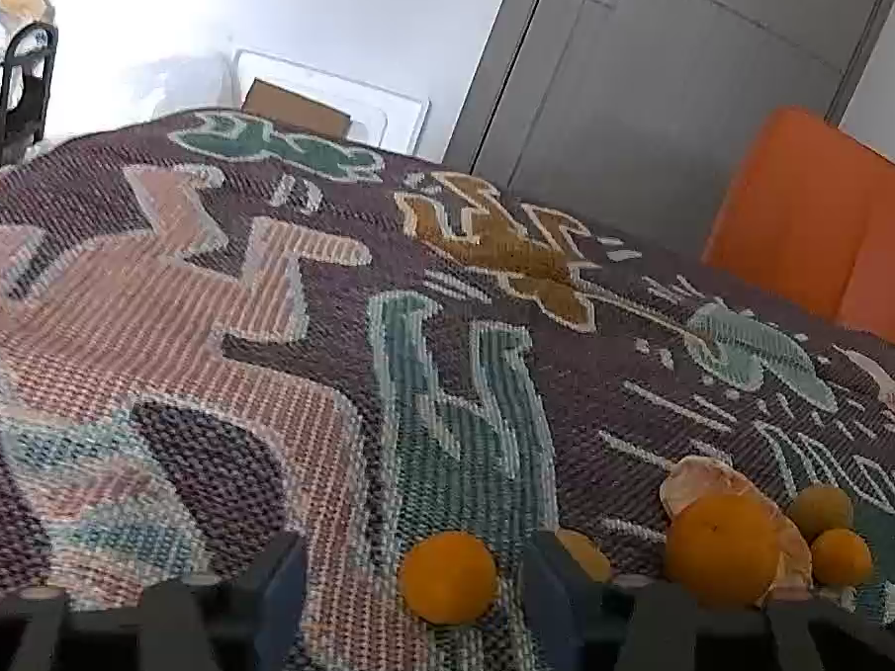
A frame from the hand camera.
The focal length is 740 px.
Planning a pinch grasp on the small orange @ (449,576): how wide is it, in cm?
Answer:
I'd say 2.6cm.
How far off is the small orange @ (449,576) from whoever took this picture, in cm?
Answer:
The camera is 17.7cm from the small orange @ (449,576).
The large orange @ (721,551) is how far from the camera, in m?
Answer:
0.208m or so.
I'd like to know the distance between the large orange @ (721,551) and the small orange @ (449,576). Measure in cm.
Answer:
approx 9.1cm
